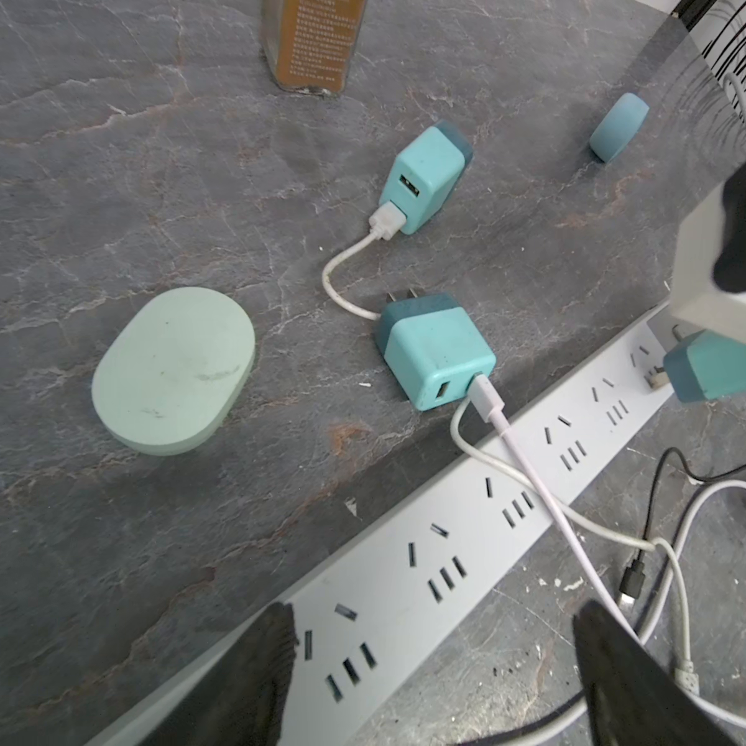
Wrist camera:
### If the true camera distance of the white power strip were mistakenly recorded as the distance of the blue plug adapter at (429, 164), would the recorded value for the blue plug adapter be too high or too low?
Too low.

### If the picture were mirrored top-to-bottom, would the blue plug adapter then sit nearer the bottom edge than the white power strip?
Yes.

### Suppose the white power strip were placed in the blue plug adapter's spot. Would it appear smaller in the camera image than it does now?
Yes.

